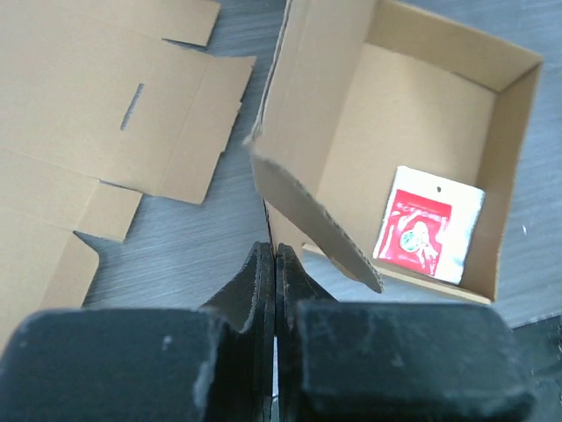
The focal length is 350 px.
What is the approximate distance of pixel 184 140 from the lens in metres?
0.37

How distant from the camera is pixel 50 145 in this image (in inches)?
14.34

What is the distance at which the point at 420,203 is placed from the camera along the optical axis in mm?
367

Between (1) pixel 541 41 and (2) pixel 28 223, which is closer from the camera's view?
(2) pixel 28 223

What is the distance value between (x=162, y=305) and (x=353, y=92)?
12.06 inches

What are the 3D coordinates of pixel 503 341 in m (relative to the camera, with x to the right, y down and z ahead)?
(0.021, 0.012, 0.032)

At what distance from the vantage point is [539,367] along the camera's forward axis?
0.36m

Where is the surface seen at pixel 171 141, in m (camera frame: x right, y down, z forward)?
(-0.120, -0.078, 0.375)

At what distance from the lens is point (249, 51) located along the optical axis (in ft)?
1.34

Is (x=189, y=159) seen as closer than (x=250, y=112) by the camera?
Yes

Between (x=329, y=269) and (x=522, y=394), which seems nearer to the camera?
(x=522, y=394)

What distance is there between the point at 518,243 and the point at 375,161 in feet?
0.62

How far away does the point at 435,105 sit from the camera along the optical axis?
396mm

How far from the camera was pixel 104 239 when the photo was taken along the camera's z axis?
1.147 feet

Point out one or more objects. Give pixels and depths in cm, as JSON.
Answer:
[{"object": "box", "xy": [421, 114], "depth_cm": 39.3}]

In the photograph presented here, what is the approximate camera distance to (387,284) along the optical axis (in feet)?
1.20

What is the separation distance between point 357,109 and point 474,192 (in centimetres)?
15.6

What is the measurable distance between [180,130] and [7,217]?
19.5cm
